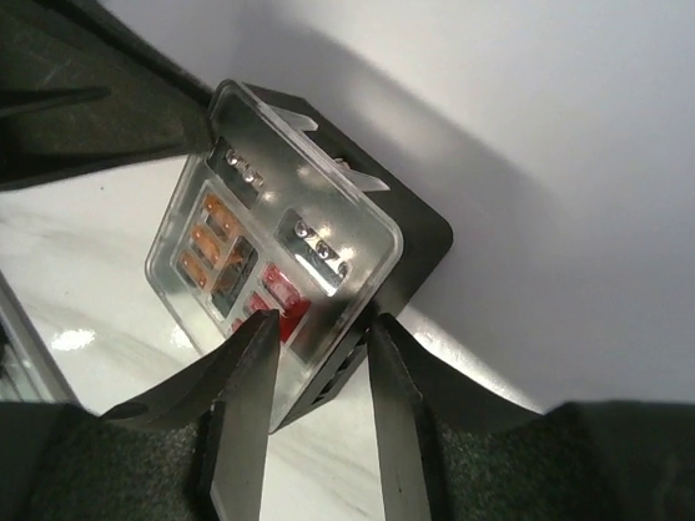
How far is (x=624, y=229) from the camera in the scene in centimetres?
14.4

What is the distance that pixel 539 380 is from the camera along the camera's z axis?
161 mm

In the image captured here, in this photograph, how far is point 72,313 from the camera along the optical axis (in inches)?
12.50

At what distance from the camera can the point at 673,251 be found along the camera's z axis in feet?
0.454

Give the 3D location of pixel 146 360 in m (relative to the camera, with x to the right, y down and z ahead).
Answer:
(-0.113, 0.056, 0.274)

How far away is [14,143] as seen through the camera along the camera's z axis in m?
0.156

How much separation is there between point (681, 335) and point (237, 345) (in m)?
0.120

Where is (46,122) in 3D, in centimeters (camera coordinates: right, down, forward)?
(-9.4, -4.3, 15.3)

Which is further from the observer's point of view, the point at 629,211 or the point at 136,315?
the point at 136,315

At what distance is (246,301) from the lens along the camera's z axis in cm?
17.1

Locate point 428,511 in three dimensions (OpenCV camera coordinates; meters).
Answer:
(0.010, 0.031, 0.062)

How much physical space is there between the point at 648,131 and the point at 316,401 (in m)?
0.135

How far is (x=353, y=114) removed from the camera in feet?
0.614

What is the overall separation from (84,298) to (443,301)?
23.9 centimetres

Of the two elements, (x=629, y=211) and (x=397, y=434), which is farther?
(x=629, y=211)

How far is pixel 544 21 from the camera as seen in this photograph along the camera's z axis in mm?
150

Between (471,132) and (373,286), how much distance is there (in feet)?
0.207

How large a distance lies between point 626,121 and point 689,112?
0.014m

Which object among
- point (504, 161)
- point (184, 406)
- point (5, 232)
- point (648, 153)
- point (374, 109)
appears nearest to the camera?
point (184, 406)

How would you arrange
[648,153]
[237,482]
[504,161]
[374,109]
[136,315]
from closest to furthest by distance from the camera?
[237,482] → [648,153] → [504,161] → [374,109] → [136,315]

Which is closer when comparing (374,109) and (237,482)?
(237,482)

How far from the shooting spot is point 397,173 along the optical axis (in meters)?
0.180

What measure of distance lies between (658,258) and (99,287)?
0.926 ft
